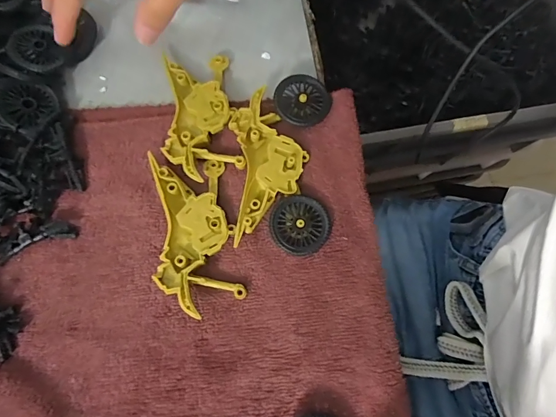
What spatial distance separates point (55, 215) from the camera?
241 mm

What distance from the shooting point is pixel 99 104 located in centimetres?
26.6

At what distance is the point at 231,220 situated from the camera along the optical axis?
9.40 inches

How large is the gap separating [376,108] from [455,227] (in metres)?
0.194

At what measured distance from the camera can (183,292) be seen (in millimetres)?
218

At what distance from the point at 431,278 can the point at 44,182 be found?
1.179 feet

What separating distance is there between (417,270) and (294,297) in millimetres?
221

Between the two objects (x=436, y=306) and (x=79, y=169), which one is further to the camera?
(x=436, y=306)

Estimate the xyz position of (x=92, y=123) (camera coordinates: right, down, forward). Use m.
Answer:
(-0.130, -0.060, 0.259)

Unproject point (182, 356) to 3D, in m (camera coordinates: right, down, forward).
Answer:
(-0.057, 0.088, 0.219)

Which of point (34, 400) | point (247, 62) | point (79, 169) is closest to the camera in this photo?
point (34, 400)

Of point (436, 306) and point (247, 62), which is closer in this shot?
point (247, 62)

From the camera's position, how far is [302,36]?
28.2 centimetres

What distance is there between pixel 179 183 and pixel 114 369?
11.7cm

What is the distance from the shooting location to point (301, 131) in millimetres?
256

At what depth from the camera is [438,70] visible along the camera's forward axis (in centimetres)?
50.2

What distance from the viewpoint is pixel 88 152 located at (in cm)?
25.3

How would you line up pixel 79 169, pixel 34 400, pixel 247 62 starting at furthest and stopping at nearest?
pixel 247 62, pixel 79 169, pixel 34 400

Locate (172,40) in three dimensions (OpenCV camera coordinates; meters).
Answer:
(-0.081, -0.129, 0.282)

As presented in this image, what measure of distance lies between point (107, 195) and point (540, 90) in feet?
1.853

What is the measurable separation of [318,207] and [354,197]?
27mm

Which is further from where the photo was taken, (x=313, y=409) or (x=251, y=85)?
(x=251, y=85)

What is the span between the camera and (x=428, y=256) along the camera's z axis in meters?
0.400
